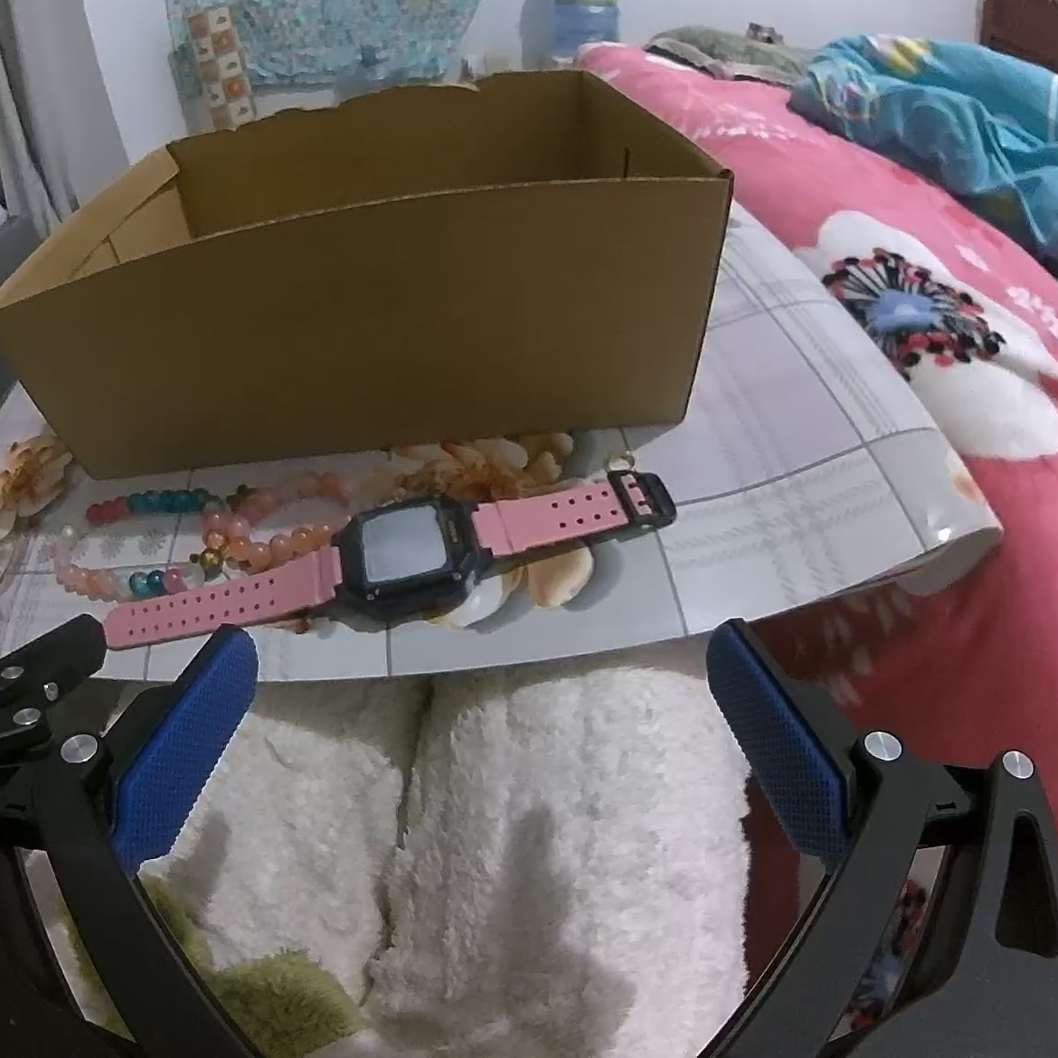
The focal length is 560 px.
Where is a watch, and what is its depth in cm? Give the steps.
Pixel: (404, 558)
Edge pixels: (377, 507), (400, 617)
Apparent size = sqrt((400 - 377)^2 + (617 - 507)^2) = 112 px
Physical size: about 4.0 cm
Distance from the camera = focal length * physical size / apparent size = 560 * 4.0 / 112 = 20.0 cm
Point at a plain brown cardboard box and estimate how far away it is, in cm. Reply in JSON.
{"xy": [410, 264], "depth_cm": 16.6}
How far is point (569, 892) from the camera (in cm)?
13.6
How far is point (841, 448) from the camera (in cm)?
19.4
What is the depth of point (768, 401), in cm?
22.1
